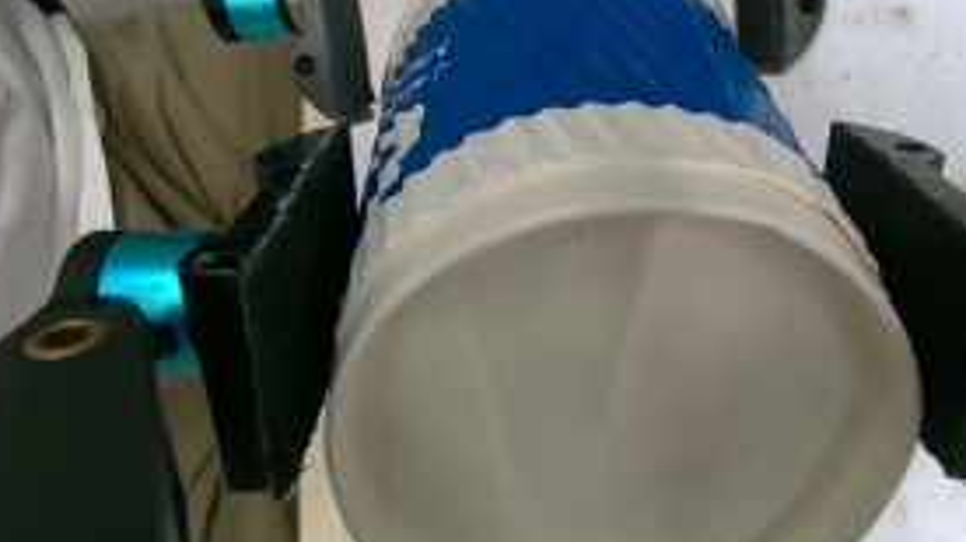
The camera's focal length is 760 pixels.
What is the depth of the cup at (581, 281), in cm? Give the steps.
True size: about 5.3 cm
Edge pixels: (357, 250), (901, 327)
Size in the image = sqrt((901 - 357)^2 + (327 - 250)^2) = 549 px
Depth = focal length * true size / size in the image = 760 * 5.3 / 549 = 7.3 cm
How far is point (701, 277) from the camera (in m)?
0.069
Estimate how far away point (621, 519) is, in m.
0.085
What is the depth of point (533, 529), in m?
0.085
